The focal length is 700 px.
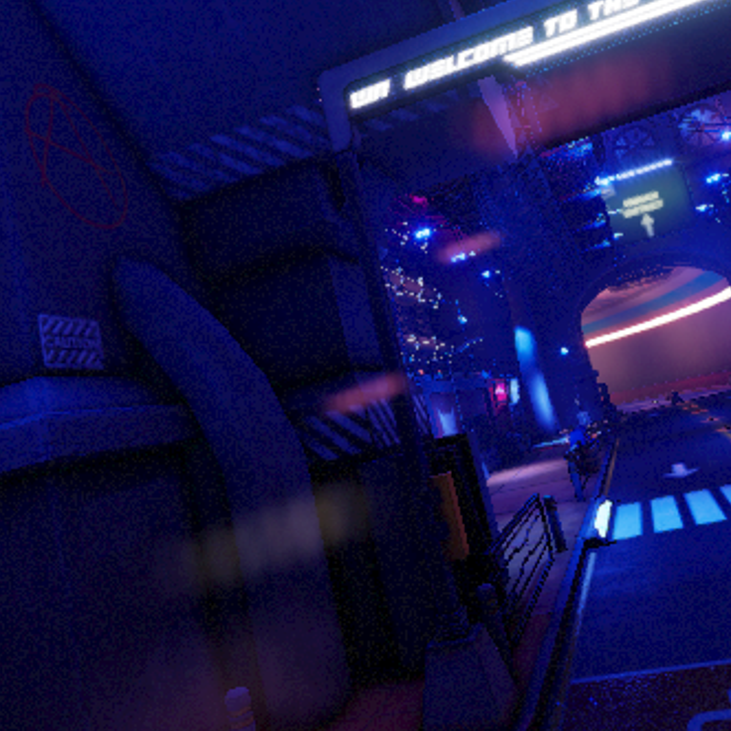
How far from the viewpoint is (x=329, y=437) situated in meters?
10.3

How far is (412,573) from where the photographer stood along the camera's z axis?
924 cm

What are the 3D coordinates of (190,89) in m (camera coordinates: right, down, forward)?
(-2.40, -3.88, 9.79)

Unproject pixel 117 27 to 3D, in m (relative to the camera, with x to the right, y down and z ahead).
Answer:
(-3.24, -4.51, 9.33)

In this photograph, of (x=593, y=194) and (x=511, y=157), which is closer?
(x=511, y=157)

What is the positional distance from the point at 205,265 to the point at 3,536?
5.05 m

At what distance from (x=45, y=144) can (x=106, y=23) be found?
1.93m

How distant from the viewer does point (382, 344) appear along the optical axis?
7.81 meters

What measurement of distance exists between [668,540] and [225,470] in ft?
29.5

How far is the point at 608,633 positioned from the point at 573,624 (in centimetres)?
77

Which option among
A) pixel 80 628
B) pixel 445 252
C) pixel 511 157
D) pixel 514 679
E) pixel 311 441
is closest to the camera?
pixel 80 628

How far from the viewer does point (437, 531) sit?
7.56 m

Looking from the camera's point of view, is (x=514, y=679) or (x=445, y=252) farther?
(x=445, y=252)

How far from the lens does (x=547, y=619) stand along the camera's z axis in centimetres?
996

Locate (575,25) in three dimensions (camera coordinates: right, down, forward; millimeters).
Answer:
(2249, -3619, 7043)

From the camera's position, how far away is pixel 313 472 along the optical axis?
1035cm

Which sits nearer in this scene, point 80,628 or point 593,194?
point 80,628

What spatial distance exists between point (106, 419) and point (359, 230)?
3.37 m

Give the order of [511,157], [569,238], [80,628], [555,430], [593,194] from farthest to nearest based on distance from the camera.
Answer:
[555,430] → [569,238] → [593,194] → [511,157] → [80,628]

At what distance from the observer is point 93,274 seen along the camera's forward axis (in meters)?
9.12

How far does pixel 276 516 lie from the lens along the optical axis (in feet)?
28.3

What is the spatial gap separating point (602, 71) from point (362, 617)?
7345 mm

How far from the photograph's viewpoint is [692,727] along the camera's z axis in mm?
6471
